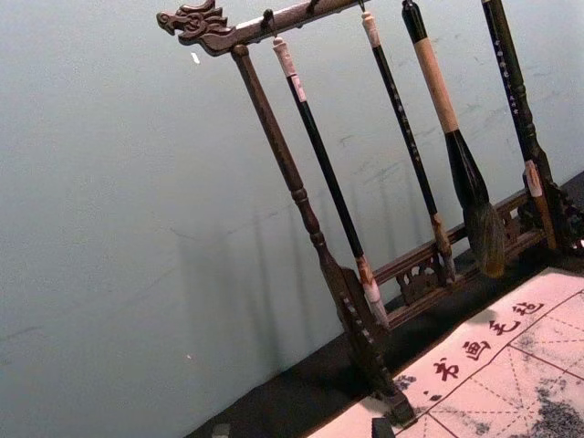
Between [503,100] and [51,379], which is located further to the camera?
[503,100]

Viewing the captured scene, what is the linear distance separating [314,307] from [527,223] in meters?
0.230

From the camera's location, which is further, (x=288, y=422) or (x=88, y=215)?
(x=88, y=215)

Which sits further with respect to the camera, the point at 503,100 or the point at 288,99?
the point at 503,100

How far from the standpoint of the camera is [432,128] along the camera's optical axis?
441mm

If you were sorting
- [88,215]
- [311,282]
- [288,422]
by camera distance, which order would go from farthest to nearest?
[311,282] → [88,215] → [288,422]

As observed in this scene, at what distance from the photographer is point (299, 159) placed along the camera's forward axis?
38.6 cm

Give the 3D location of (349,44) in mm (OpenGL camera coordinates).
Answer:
(61, 186, -394)

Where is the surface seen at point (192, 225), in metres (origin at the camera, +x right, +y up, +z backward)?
(-0.102, -0.013, -0.367)

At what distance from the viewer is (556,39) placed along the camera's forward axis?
1.586 feet

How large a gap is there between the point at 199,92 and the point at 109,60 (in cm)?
8.1

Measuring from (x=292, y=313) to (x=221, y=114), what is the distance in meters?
0.228

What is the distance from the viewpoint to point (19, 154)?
0.306 metres

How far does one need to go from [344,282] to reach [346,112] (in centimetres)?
21.4

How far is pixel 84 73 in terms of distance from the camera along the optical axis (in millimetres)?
314

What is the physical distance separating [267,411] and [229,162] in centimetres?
23.4

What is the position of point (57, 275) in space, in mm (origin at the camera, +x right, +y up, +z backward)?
(-220, -57, -331)

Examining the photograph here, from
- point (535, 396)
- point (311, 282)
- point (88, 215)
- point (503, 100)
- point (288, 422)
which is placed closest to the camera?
point (535, 396)

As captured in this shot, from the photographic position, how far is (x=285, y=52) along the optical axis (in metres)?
0.260

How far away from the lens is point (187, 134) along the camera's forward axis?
35.0cm

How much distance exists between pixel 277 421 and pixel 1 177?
310 mm

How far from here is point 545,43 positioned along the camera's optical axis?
0.478 m

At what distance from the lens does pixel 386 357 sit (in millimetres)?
285
